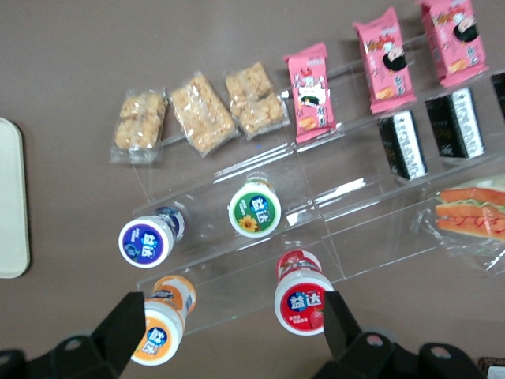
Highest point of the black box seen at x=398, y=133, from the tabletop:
15 centimetres
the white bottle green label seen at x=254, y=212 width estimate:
4 centimetres
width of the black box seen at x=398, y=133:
4 centimetres
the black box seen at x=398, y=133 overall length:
7 centimetres
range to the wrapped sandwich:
29 centimetres
